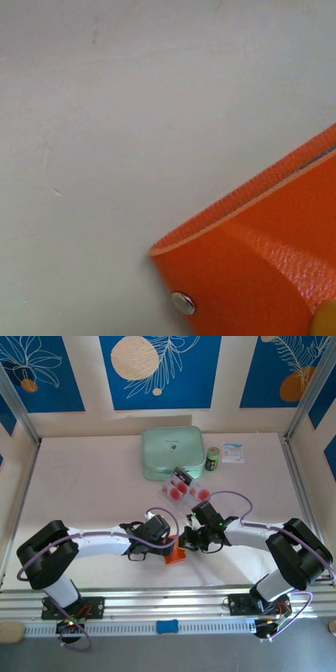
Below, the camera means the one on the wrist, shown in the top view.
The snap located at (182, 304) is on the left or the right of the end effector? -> Right
